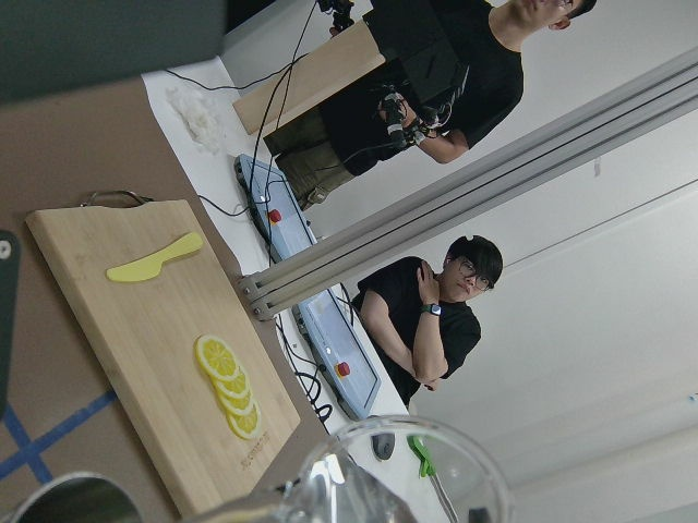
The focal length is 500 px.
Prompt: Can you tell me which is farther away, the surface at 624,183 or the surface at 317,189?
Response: surface at 624,183

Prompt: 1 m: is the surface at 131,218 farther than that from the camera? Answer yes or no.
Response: No.

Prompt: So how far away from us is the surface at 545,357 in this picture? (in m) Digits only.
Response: 2.58

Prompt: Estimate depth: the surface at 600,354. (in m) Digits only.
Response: 2.51

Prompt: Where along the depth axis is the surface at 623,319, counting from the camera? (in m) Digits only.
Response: 2.46

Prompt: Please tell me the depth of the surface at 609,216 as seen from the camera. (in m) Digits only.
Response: 2.37

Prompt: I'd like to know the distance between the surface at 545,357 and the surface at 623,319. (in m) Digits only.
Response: 0.41

